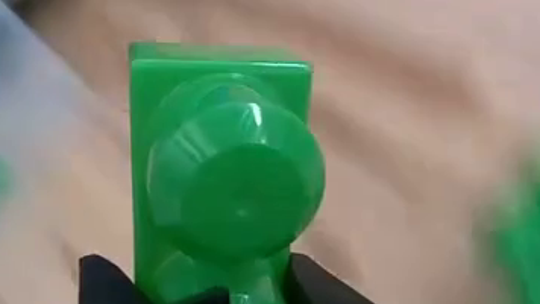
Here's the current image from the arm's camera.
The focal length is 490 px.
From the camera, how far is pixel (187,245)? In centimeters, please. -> Approximately 8.1 centimeters.
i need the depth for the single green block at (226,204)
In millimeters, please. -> It's 79 millimeters away.
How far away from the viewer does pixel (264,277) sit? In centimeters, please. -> Its depth is about 9.0 centimeters.
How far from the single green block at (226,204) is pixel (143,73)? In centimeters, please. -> roughly 2.8 centimeters
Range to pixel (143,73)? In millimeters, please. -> About 86 millimeters from the camera.
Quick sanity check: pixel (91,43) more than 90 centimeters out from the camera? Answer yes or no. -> no
